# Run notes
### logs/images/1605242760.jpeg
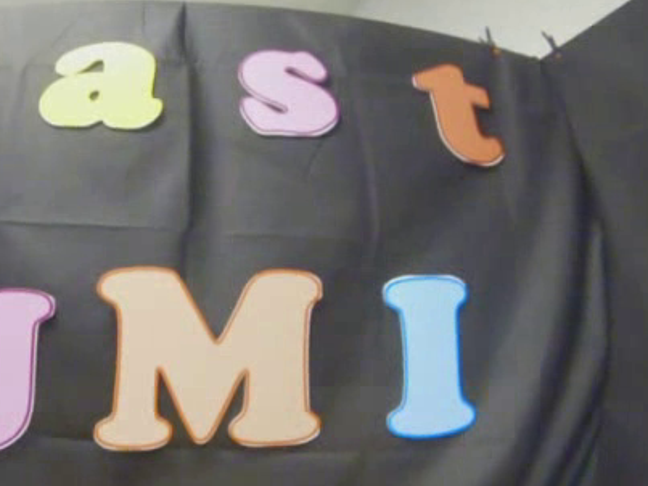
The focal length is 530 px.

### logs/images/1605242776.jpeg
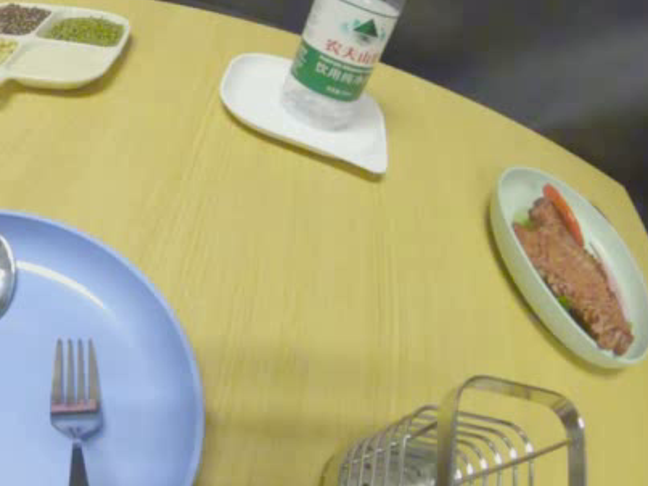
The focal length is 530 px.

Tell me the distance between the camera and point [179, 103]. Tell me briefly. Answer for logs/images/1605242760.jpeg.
Depth: 99.8 centimeters.
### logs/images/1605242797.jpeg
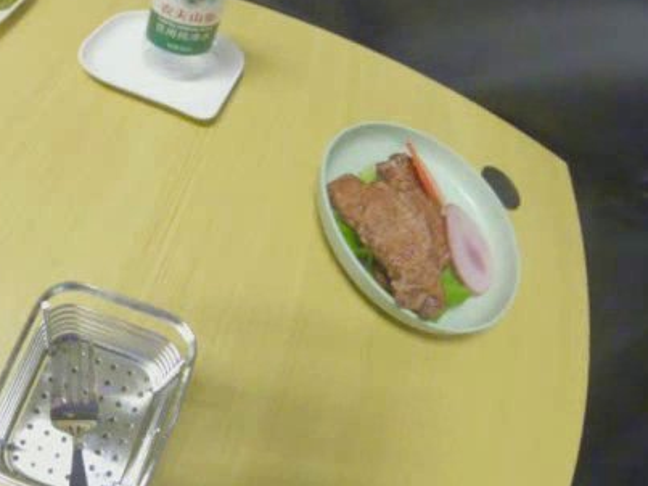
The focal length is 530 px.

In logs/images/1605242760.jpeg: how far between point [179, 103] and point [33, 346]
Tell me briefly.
Looks like 60.9 centimeters.
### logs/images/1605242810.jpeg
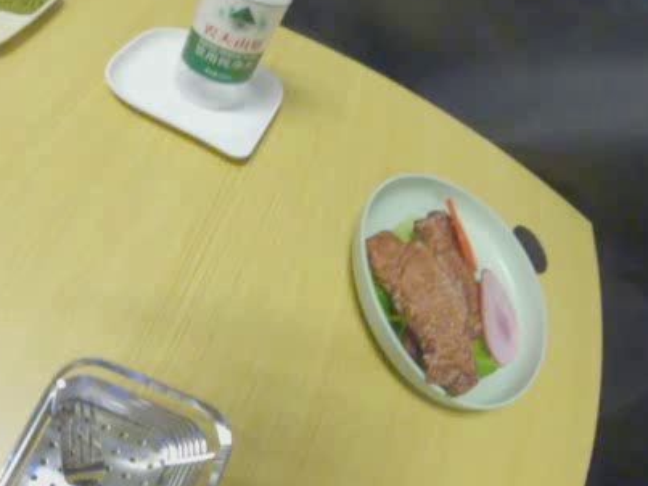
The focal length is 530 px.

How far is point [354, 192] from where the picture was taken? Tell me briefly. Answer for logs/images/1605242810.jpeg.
Somewhere near 44.4 centimeters.
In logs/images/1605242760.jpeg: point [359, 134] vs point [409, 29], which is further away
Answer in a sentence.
That would be point [409, 29].
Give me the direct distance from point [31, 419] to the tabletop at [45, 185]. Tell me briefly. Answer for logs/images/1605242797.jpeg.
Around 19.6 centimeters, point to point.
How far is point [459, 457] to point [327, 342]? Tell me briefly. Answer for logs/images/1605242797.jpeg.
Estimated: 15.3 centimeters.
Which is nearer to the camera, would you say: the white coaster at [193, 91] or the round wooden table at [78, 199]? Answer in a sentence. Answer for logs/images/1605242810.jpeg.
The round wooden table sits closer.
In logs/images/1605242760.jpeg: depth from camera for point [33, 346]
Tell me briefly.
About 71.1 centimeters from the camera.
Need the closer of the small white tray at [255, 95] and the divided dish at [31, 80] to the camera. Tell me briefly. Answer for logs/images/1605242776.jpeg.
The divided dish.
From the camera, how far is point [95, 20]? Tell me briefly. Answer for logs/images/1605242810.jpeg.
About 43.5 centimeters from the camera.
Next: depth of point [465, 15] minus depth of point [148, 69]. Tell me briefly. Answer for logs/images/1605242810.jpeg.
About 14.2 centimeters further away.
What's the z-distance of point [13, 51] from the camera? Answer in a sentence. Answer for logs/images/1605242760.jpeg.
The depth is 99.1 centimeters.
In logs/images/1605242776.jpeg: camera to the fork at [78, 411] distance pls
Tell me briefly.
Roughly 18.8 centimeters.
